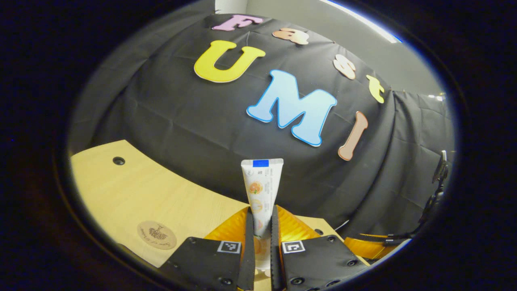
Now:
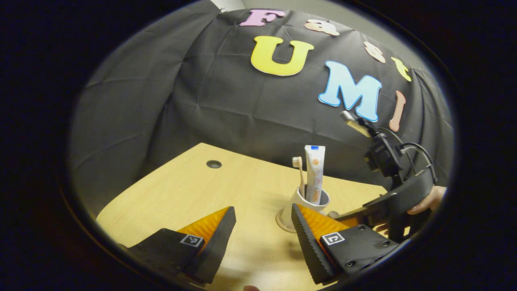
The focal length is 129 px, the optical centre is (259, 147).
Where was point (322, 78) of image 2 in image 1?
[260, 88]
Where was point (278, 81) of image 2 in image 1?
[210, 88]
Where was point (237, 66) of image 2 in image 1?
[182, 69]
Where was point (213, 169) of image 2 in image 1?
[115, 164]
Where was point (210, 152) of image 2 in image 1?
[124, 149]
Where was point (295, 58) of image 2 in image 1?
[238, 65]
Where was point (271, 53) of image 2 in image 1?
[217, 57]
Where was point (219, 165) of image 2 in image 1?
[123, 162]
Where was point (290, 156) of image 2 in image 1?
[200, 172]
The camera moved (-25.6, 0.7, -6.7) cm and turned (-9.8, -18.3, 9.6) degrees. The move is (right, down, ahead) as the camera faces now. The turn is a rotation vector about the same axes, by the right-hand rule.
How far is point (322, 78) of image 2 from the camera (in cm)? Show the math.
Same point in image 1: (260, 88)
Lens distortion: too large to triangulate
Depth: about 60.6 cm
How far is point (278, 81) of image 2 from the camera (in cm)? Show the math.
Same point in image 1: (210, 88)
Lens distortion: too large to triangulate
Depth: about 65.2 cm
